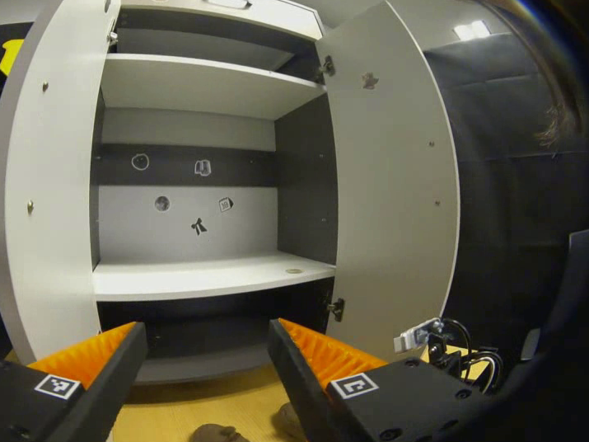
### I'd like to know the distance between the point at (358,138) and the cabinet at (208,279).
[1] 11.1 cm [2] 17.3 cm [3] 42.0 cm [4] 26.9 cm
3

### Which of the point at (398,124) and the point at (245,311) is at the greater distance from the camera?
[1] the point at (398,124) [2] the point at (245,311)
2

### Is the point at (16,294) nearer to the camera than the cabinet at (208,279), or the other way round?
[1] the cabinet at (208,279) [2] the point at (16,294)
2

